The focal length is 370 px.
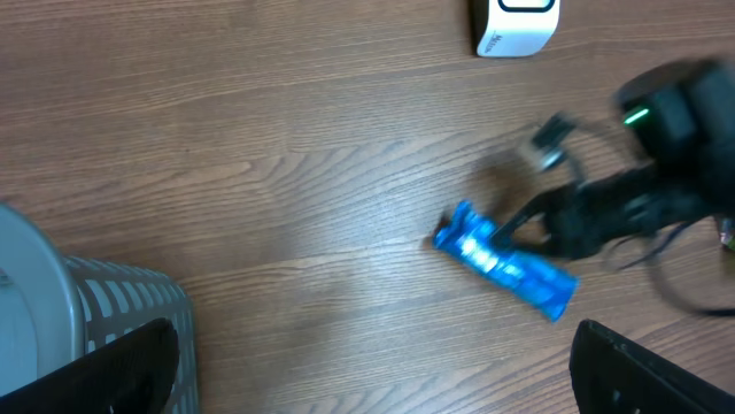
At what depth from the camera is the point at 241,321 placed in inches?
16.64

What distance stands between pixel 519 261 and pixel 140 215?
431 millimetres

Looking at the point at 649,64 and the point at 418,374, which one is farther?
the point at 649,64

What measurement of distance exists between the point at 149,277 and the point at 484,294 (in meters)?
0.36

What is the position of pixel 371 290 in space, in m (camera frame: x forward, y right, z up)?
(0.442, 0.002, -0.098)

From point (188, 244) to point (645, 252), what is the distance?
1.885 ft

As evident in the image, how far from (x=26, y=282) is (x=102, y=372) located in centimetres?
14.2

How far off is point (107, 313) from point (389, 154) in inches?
13.16

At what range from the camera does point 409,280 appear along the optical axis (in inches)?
17.66

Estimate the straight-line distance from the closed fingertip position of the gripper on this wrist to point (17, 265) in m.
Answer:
0.17

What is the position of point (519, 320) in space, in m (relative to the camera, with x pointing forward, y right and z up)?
(0.456, 0.184, -0.138)

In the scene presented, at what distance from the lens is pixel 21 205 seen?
41.5 cm

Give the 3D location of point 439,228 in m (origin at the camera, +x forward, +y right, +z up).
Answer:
(0.461, 0.086, -0.025)

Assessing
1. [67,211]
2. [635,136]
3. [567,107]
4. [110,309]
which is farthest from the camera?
[567,107]

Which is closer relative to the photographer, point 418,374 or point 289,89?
point 418,374

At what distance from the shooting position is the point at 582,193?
0.34 metres

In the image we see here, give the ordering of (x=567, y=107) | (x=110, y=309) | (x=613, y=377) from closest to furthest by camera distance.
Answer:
(x=613, y=377)
(x=110, y=309)
(x=567, y=107)

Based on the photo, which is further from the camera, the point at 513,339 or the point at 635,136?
the point at 513,339

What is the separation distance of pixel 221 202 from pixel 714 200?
1.512 feet

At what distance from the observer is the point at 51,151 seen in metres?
0.43

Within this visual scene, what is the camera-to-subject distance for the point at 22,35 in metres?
0.44

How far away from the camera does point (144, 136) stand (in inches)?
17.30

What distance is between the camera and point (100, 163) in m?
0.43

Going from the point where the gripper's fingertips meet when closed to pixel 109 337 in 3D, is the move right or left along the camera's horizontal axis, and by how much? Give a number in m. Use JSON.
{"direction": "left", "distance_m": 0.145}

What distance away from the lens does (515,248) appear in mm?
400

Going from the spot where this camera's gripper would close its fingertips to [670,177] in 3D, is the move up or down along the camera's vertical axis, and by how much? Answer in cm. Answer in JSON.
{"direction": "up", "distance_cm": 5.8}

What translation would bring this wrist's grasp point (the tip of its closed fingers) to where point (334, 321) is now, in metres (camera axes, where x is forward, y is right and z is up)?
(0.338, -0.039, -0.098)
